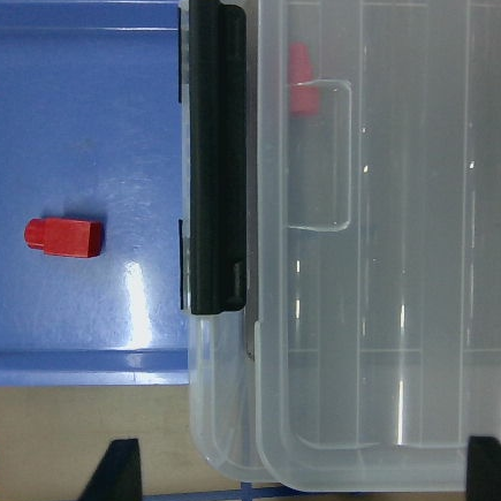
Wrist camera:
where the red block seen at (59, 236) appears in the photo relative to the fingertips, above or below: above
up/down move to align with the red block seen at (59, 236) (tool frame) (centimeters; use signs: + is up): 4
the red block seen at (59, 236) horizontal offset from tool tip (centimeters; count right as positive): -19
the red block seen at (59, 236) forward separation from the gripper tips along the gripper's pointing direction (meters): 0.30
